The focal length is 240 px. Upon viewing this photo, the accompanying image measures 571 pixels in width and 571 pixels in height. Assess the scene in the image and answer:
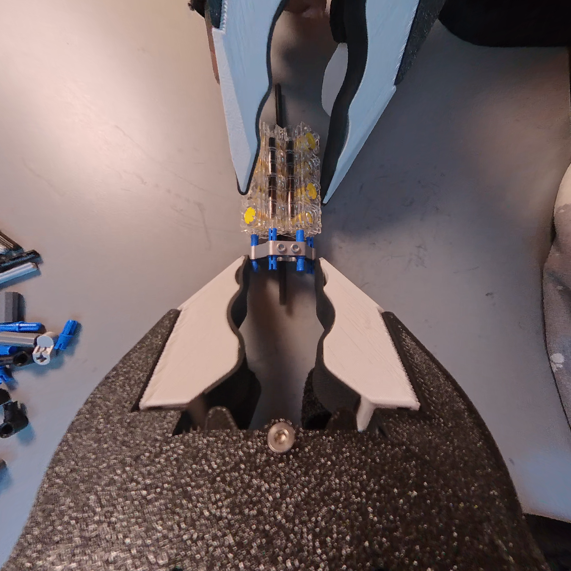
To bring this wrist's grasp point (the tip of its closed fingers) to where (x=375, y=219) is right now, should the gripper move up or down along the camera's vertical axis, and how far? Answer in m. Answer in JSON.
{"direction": "up", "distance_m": 0.034}

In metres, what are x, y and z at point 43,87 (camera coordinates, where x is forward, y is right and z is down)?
(0.143, -0.145, -0.118)

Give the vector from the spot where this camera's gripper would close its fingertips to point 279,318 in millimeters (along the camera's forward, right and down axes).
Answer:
(3, -4, 36)

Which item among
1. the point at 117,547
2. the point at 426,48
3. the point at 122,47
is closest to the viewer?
the point at 117,547

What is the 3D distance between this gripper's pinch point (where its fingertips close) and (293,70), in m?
0.144

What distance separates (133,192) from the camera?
14.7 centimetres

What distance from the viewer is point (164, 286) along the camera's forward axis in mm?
145

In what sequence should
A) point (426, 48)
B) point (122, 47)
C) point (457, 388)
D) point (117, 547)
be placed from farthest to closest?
point (426, 48)
point (122, 47)
point (457, 388)
point (117, 547)

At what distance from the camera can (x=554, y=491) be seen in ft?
0.585

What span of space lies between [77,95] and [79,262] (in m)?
0.104

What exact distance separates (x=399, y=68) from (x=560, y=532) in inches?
12.15

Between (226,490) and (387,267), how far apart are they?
0.162m

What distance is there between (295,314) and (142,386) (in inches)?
4.06

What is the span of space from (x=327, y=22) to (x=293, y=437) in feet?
0.884

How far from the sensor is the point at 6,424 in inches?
4.69

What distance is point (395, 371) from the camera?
0.071 meters

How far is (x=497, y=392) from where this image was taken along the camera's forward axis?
0.585 ft

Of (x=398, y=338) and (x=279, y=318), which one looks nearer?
(x=398, y=338)

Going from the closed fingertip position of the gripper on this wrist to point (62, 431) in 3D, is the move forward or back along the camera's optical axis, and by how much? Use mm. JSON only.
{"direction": "back", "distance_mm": 24}

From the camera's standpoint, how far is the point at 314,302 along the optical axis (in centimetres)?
16.1

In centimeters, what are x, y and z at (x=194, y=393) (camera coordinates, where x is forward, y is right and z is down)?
(6.4, -2.4, 2.9)

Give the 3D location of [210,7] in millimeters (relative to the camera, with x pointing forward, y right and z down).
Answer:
(89, -28, -103)

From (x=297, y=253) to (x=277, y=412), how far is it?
0.099 meters

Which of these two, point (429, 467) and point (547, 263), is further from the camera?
point (547, 263)

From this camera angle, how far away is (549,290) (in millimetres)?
186

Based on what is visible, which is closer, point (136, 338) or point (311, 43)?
point (136, 338)

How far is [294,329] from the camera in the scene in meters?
0.157
